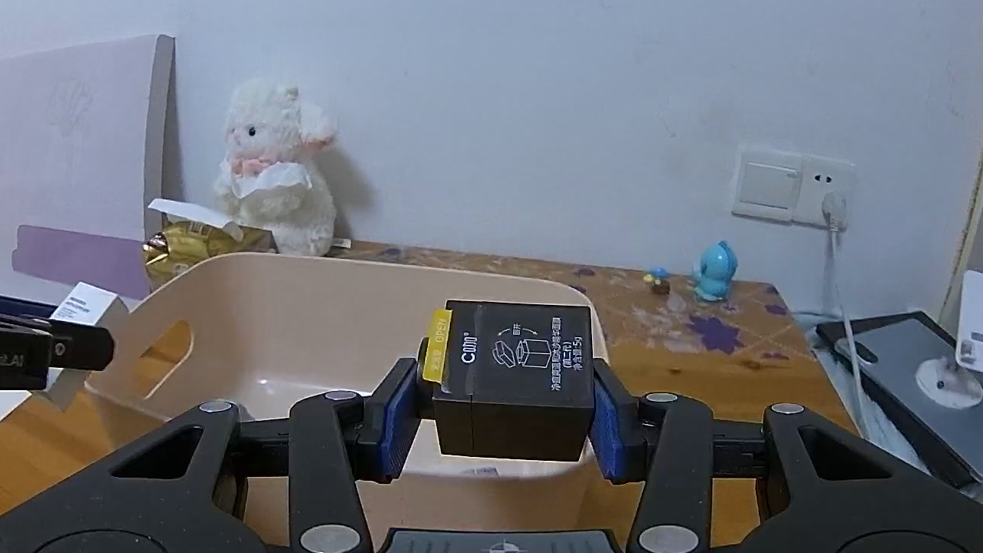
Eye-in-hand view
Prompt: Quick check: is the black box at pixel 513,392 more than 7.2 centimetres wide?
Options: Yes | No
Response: No

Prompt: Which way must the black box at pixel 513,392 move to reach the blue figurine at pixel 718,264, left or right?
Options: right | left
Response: right

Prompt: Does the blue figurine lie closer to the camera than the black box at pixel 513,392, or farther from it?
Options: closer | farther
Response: farther

